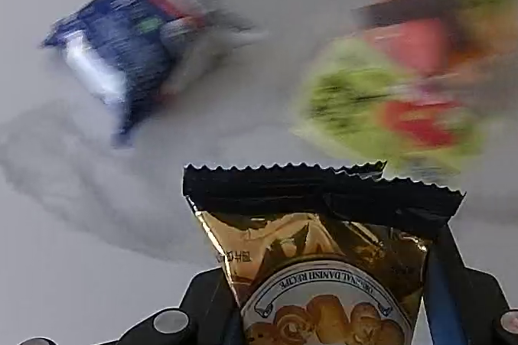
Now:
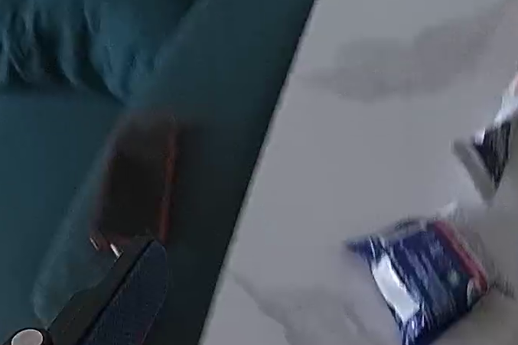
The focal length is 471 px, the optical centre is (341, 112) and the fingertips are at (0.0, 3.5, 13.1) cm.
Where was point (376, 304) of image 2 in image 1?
[89, 102]
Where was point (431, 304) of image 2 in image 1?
[131, 64]
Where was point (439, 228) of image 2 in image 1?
out of view
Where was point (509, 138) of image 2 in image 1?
out of view
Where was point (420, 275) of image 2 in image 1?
[114, 36]
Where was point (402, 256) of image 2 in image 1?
[92, 23]
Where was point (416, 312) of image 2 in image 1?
[122, 85]
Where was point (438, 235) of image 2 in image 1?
out of view
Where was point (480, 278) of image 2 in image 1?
[195, 15]
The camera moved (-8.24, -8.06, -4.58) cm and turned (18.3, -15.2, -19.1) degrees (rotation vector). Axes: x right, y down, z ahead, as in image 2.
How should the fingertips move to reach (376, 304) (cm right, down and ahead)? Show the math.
In image 1: (89, 102)
Lens distortion: too large to triangulate
Depth ≈ 25.7 cm
Right of the camera ≈ 2.1 cm
Down from the camera ≈ 11.2 cm
Offset = (right, down, depth) − fingertips = (2.1, 11.2, 25.7) − (0.0, 3.5, 13.1) = (2.1, 7.7, 12.6) cm
Would closing now pinch that exact spot? no
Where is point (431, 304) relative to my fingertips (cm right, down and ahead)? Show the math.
In image 1: (131, 64)
Lens distortion: too large to triangulate
Depth ≈ 22.7 cm
Right of the camera ≈ 4.7 cm
Down from the camera ≈ 10.0 cm
Offset = (right, down, depth) − fingertips = (4.7, 10.0, 22.7) − (0.0, 3.5, 13.1) = (4.7, 6.5, 9.6) cm
Would closing now pinch that exact spot? no
